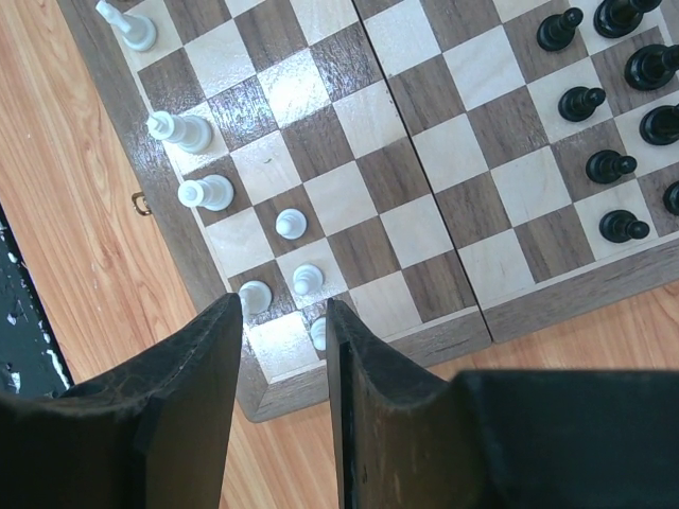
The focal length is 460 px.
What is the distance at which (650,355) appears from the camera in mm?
262

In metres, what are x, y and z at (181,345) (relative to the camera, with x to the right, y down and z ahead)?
(-0.035, 0.020, 0.097)

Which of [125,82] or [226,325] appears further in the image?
[125,82]

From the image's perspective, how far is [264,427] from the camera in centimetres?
28.7

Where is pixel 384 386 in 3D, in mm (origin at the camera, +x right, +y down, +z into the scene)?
(7, 21, 75)

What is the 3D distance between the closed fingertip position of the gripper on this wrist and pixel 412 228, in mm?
108

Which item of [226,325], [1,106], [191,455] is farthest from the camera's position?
[1,106]

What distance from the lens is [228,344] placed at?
0.398 ft

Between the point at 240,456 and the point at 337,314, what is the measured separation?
21.2cm

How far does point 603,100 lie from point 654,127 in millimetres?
34

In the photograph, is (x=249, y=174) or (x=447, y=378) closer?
(x=249, y=174)

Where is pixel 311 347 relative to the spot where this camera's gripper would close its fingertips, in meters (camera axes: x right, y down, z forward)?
(0.003, 0.034, 0.102)

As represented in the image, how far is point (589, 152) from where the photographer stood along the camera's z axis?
225 mm

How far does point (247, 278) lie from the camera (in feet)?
0.813

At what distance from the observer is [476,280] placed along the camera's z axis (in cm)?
23.7

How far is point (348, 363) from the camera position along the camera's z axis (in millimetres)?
91

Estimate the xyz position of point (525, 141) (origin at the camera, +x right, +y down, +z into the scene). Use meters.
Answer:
(0.089, -0.054, 0.227)

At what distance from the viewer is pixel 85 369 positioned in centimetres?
29.1

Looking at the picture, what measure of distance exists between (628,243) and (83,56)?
0.298 metres

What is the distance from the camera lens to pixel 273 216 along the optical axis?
0.242 meters

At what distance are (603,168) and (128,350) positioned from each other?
0.286 meters

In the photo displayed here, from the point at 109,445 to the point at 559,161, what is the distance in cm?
23.0

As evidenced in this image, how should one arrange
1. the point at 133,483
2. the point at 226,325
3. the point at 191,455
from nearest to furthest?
the point at 133,483
the point at 191,455
the point at 226,325

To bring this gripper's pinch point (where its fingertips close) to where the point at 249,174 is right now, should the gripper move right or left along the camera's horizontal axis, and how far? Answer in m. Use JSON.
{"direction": "left", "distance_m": 0.029}

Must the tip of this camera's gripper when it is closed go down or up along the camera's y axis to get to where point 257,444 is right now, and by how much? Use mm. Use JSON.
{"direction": "down", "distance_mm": 105}

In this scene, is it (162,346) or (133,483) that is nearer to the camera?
(133,483)

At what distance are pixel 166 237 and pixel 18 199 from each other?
0.388 feet
